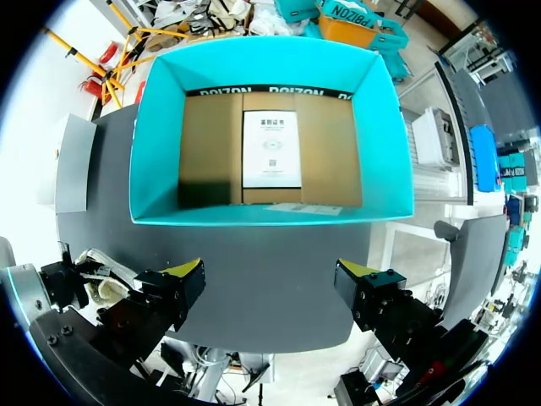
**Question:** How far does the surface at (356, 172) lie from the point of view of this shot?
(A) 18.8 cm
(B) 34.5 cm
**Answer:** (B) 34.5 cm

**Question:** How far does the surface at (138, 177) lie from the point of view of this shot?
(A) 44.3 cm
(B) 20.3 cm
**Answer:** (B) 20.3 cm

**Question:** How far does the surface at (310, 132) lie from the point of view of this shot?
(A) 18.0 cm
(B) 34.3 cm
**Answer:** (B) 34.3 cm

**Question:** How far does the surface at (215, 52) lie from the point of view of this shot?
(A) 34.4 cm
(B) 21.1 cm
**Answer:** (B) 21.1 cm

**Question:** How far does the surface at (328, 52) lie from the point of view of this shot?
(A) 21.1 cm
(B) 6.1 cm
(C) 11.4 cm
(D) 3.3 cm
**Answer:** (A) 21.1 cm

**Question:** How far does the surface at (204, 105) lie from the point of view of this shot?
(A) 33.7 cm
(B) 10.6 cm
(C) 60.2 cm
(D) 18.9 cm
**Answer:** (A) 33.7 cm

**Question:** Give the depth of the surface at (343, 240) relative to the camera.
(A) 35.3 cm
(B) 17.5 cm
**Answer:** (A) 35.3 cm

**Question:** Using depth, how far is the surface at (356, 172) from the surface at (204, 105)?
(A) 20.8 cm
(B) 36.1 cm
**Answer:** (B) 36.1 cm

